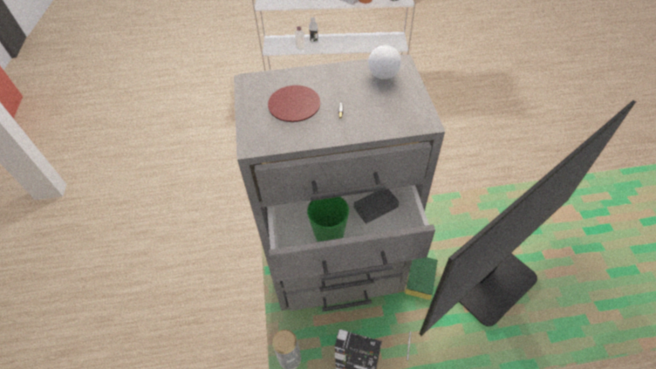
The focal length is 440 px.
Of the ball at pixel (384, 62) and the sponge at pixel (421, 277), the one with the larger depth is the sponge.
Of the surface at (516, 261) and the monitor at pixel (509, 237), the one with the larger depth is the surface at (516, 261).
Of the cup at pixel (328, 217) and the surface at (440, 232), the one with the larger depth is the surface at (440, 232).
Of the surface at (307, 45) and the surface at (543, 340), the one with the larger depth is the surface at (307, 45).
